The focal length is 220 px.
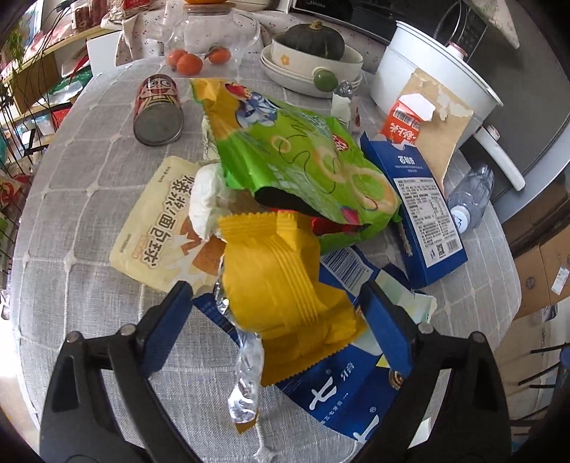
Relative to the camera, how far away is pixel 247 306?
0.227ft

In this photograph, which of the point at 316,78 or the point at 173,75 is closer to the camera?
the point at 316,78

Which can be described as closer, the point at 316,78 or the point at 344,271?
the point at 344,271

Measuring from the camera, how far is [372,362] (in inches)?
4.84

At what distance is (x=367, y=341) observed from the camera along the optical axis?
0.432ft

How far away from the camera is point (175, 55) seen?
25.0 cm

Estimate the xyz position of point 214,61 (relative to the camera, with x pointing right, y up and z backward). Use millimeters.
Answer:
(-105, 280, -289)

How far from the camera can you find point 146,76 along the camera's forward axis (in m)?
0.245

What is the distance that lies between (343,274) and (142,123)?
0.215 metres

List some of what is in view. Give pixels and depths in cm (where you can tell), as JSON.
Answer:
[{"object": "twisted foil strip", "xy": [246, 378]}, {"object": "grey checked tablecloth", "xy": [71, 285]}, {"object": "crumpled white tissue", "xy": [205, 194], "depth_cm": 11.2}, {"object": "clear plastic bottle", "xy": [470, 199]}, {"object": "flattened blue carton", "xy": [338, 388], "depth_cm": 11.0}, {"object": "yellow wrapper", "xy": [281, 285], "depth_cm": 7.0}]

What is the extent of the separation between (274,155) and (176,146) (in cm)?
13.5

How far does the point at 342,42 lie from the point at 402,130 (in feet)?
0.553

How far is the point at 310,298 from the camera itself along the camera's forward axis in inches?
2.77

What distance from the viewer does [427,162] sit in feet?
0.856

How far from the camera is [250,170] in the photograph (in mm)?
81

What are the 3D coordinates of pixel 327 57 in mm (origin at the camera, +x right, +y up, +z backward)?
(74, 242, -244)

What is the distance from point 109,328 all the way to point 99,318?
0.010m

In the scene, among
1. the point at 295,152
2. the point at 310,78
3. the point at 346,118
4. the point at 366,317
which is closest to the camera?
the point at 366,317
